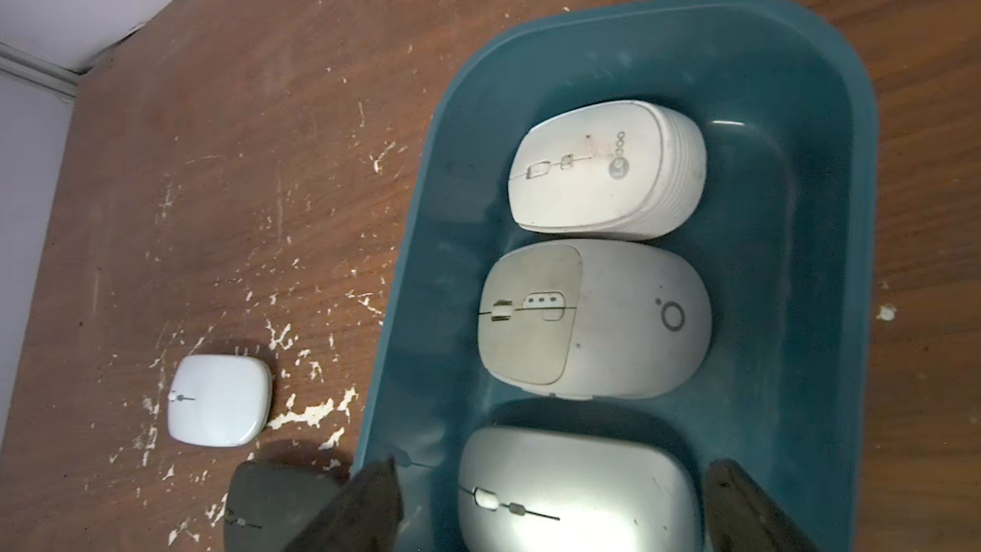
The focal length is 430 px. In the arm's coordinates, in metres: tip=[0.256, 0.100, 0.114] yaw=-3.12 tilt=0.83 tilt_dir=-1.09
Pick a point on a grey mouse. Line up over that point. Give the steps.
Grey mouse: pixel (577, 512)
Spot straight below the gripper: (641, 437)
Error right in the picture ≈ -0.024 m
Error up in the picture ≈ -0.025 m
Picture right, in the arm's axes = (cos(yaw), sin(yaw)) = (cos(-3.12), sin(-3.12)) = (-1.000, -0.022)
Picture up, in the arm's axes = (-sin(yaw), cos(yaw)) = (0.022, -1.000)
Move = error right * picture right + error up * picture up = -0.024 * (-1.000, -0.022) + (-0.025) * (0.022, -1.000) = (0.023, 0.026) m
New position = tip + move = (0.256, 0.100) + (0.023, 0.026) = (0.279, 0.126) m
Distance to move = sqrt(0.023^2 + 0.026^2) = 0.035 m
Lined up before moving (within 0.02 m)? 0.035 >= 0.02, so no
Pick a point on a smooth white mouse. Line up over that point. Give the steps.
Smooth white mouse: pixel (594, 312)
Spot straight below the gripper: (641, 437)
Error right in the picture ≈ -0.010 m
Error up in the picture ≈ 0.045 m
Picture right, in the arm's axes = (cos(yaw), sin(yaw)) = (cos(-3.12), sin(-3.12)) = (-1.000, -0.022)
Picture up, in the arm's axes = (-sin(yaw), cos(yaw)) = (0.022, -1.000)
Move = error right * picture right + error up * picture up = -0.010 * (-1.000, -0.022) + 0.045 * (0.022, -1.000) = (0.011, -0.045) m
New position = tip + move = (0.256, 0.100) + (0.011, -0.045) = (0.267, 0.055) m
Distance to move = sqrt(0.011^2 + (-0.045)^2) = 0.046 m
Lined up before moving (within 0.02 m)? 0.046 >= 0.02, so no
